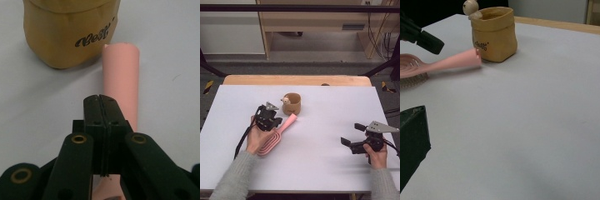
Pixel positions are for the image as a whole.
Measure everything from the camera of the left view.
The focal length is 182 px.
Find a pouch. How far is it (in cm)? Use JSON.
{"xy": [69, 28], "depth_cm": 12.7}
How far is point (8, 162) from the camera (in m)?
0.13
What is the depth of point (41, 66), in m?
0.17
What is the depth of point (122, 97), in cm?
12.2
